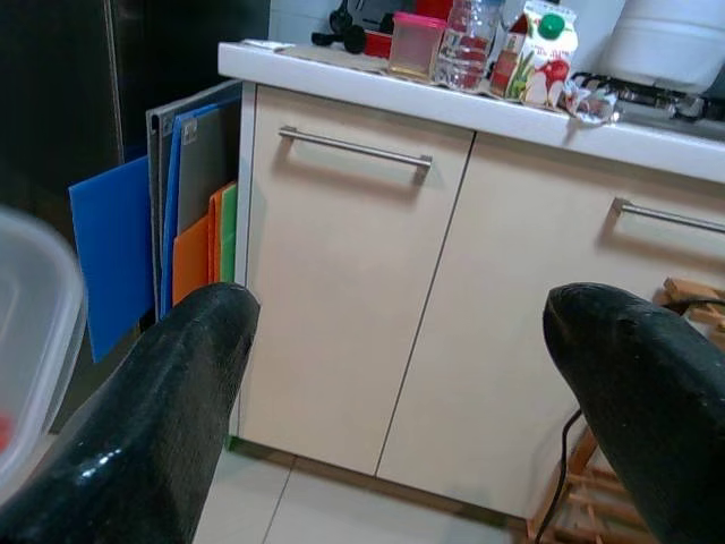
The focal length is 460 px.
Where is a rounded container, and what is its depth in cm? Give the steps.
Pixel: (474, 19)
Edge pixels: (444, 35), (490, 48)
Size in the image = √((490 − 444)² + (48 − 35)²) = 48 px
Actual size ≈ 5.8 cm
Distance from the camera = focal length × actual size ÷ size in the image = 460 × 5.8 ÷ 48 = 55.6 cm
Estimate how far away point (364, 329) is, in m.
0.697
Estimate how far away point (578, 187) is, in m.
0.544
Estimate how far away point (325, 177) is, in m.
0.601
